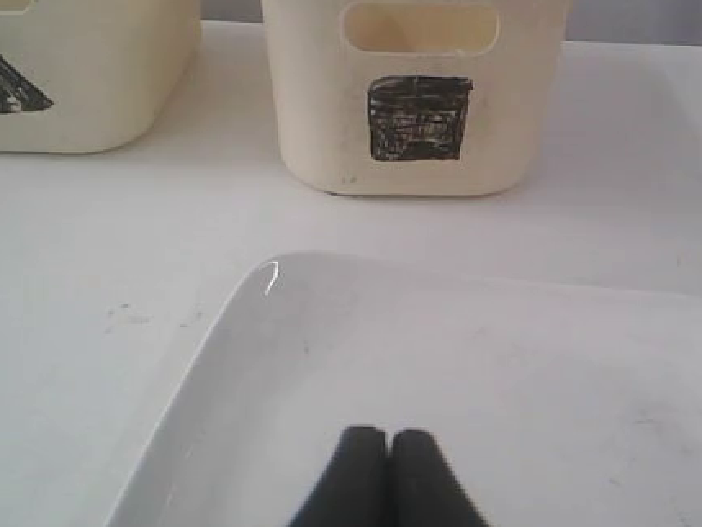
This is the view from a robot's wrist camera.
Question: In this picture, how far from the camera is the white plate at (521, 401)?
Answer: It's 0.351 metres away.

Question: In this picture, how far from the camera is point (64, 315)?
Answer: It's 0.412 metres away.

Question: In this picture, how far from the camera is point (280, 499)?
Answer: It's 0.314 metres away.

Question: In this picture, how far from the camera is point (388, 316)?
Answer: It's 0.396 metres away.

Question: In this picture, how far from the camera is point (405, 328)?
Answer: It's 0.391 metres away.

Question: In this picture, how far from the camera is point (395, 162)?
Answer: It's 0.473 metres away.

